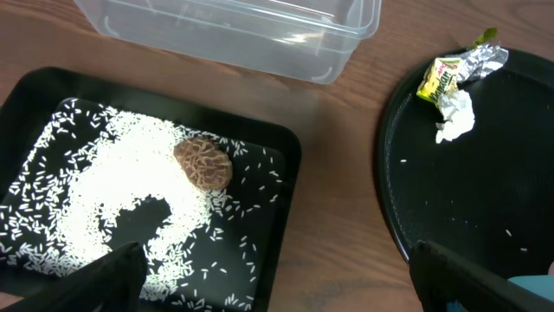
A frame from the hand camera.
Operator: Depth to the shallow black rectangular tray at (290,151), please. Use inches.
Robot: The depth is 11.7 inches.
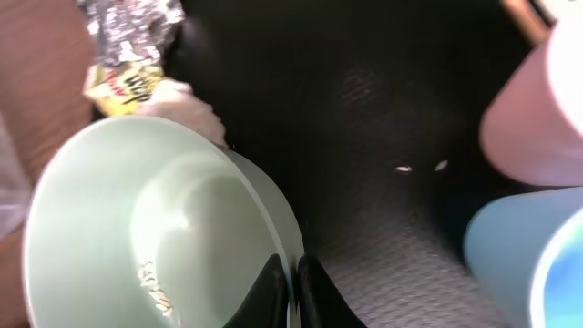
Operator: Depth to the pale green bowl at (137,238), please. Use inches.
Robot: The depth is 5.8 inches.
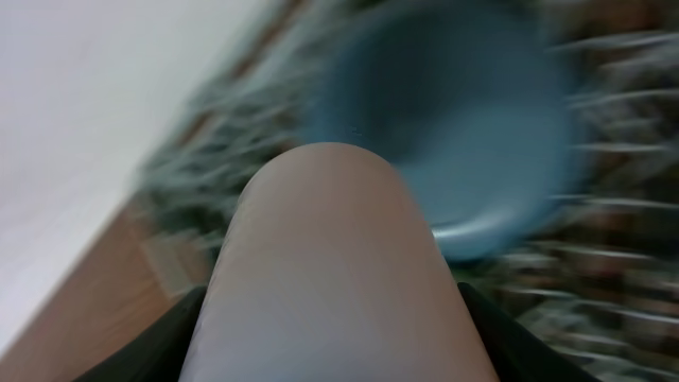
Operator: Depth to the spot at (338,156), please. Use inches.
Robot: The depth is 4.4 inches.
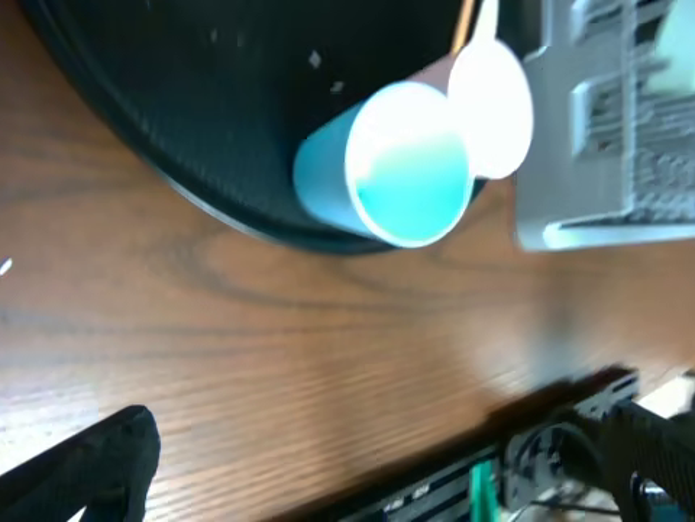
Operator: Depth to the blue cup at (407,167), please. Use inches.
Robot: The depth is 10.6 inches.
